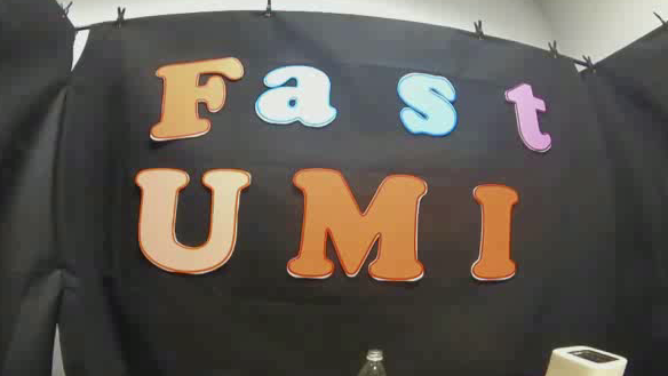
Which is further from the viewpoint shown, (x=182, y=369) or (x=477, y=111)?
(x=477, y=111)

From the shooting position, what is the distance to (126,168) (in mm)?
897

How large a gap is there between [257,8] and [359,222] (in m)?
0.92

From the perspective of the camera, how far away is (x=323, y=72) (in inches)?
40.98

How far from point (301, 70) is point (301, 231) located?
53.4cm

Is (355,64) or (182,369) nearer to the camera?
(182,369)

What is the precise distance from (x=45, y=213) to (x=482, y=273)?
123.3 cm

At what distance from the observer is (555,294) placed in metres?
0.95

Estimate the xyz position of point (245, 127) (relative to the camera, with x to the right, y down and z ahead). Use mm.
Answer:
(-237, -192, 969)

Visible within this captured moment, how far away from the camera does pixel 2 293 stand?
1.830ft

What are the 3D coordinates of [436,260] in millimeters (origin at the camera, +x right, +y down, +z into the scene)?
(281, 212, 943)

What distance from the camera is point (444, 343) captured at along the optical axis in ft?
2.92

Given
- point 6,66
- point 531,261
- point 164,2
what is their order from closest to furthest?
point 6,66, point 531,261, point 164,2

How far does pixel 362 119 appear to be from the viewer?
101.3cm

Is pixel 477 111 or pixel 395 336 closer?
pixel 395 336

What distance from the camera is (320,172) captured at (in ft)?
3.17

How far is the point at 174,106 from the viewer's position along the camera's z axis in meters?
0.96

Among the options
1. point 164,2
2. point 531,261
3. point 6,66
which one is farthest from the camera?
point 164,2

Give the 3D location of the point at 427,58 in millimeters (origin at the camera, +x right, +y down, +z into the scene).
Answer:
(314, -471, 1094)

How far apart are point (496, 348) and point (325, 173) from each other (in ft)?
2.48

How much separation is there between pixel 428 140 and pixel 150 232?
819 millimetres

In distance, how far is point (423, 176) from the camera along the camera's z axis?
0.98 meters

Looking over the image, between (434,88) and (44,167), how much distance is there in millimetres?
1176
